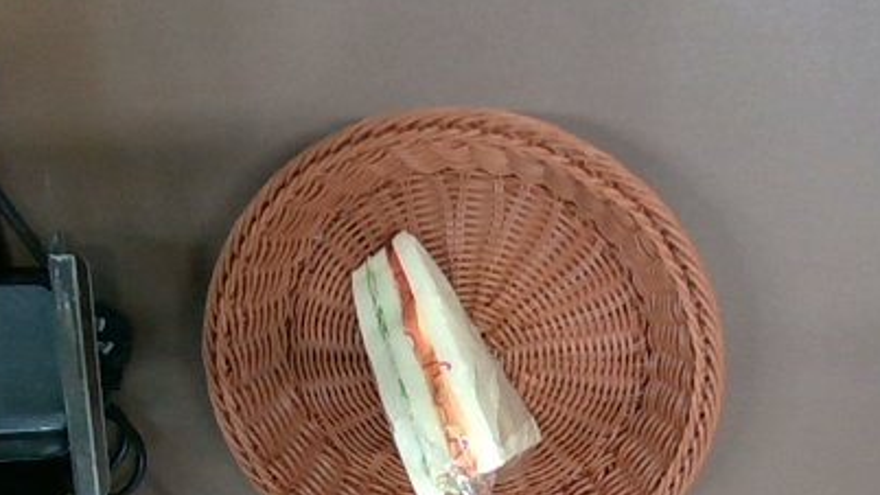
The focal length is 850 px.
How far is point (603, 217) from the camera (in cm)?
46.5
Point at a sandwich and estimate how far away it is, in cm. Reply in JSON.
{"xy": [438, 373], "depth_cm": 43.5}
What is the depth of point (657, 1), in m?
0.444
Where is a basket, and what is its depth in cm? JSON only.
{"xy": [622, 277], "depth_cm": 48.9}
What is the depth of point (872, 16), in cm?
43.5
